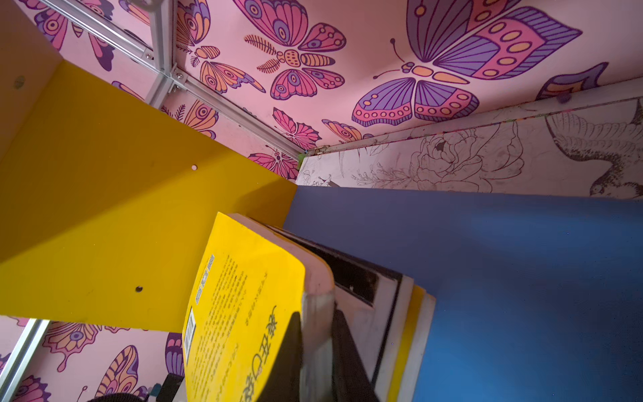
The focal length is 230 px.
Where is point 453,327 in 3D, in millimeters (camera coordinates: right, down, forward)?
(72, 64, 118)

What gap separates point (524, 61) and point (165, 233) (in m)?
0.413

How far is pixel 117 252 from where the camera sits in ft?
0.702

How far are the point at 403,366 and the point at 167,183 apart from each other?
24.9 centimetres

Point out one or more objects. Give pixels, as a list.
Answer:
- dark covers (351, 274)

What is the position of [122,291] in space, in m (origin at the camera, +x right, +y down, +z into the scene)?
(-0.187, 0.085, 0.217)

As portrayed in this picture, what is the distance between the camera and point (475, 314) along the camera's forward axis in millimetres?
114

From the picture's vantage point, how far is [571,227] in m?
0.099

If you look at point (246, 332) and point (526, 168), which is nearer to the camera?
point (246, 332)

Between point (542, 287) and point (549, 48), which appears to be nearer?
point (542, 287)

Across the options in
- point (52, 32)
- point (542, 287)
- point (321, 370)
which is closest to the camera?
point (321, 370)

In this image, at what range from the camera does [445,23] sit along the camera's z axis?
23.6 cm

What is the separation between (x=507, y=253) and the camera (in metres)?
0.113

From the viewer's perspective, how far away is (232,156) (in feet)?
0.866

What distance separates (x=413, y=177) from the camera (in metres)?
0.353

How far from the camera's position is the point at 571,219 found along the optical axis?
0.326ft

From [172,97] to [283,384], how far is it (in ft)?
2.169

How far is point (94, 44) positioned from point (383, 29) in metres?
0.604
